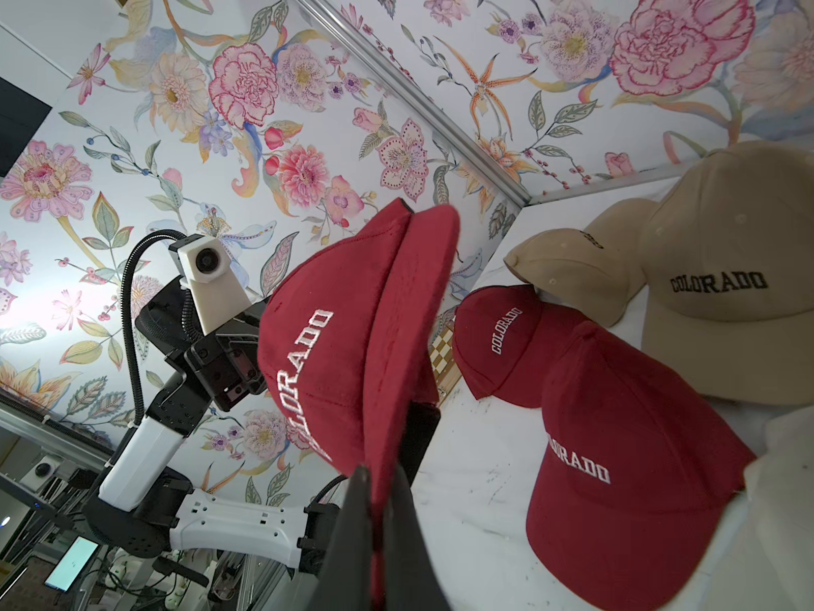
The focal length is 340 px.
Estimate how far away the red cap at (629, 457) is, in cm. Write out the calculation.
True size ≈ 20.6 cm
Edges: (558, 578), (678, 375)
Apparent size = √((678 − 558)² + (578 − 375)²) = 236 px
Depth = focal length × true size / apparent size = 340 × 20.6 / 236 = 29.7 cm
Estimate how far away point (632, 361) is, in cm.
30.8
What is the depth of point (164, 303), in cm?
34.6
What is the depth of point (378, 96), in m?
0.82
